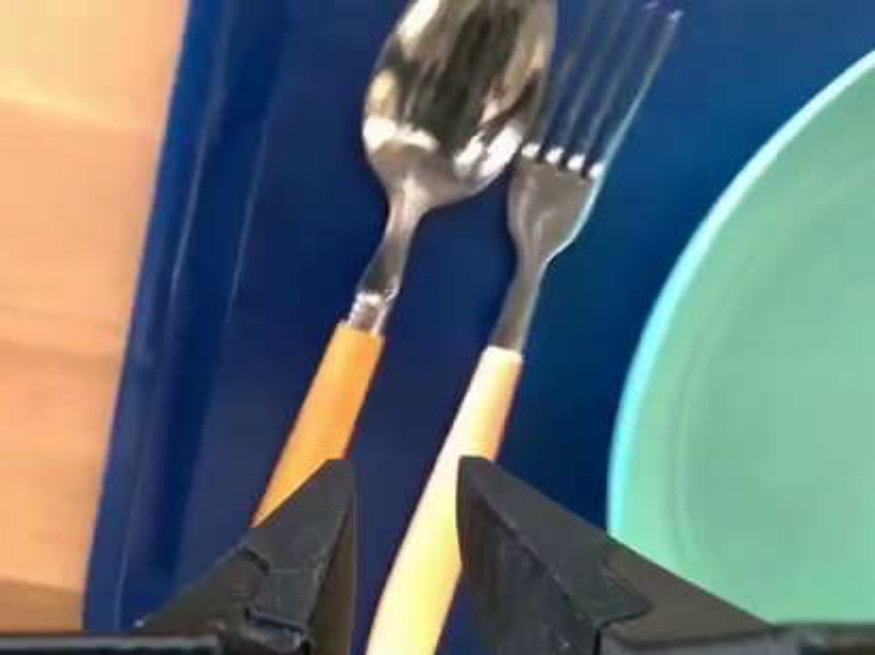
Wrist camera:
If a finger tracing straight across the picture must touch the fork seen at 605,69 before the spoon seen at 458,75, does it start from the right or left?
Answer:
right
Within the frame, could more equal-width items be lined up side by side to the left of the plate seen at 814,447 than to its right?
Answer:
yes
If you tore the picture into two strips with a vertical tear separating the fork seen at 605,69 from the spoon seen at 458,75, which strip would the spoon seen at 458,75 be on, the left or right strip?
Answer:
left
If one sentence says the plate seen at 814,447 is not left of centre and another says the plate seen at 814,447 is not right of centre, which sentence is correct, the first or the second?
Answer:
the first
